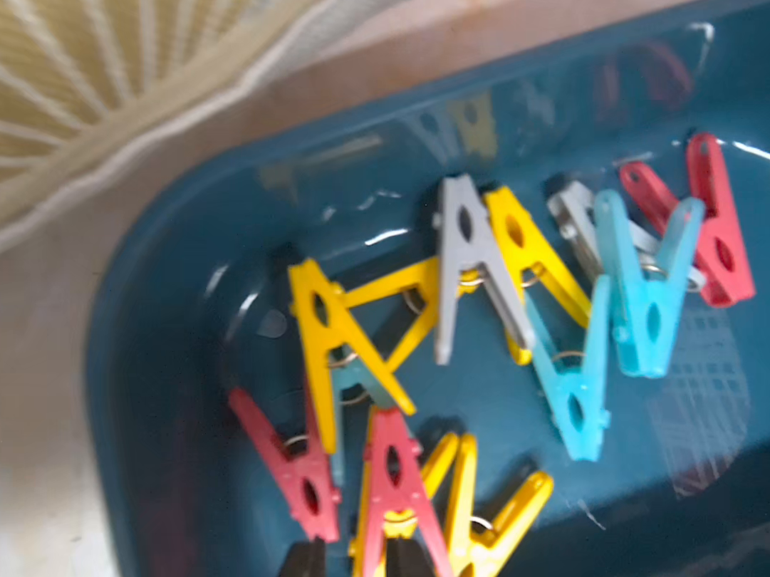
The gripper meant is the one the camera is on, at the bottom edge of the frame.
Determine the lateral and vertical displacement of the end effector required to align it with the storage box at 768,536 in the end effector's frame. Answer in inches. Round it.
6 inches right; 2 inches down
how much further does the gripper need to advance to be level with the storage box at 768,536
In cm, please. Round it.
5 centimeters
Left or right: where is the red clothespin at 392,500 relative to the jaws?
Right
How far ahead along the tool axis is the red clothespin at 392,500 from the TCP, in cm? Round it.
4 centimeters
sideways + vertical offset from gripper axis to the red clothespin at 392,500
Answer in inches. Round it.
1 inch right; 1 inch down
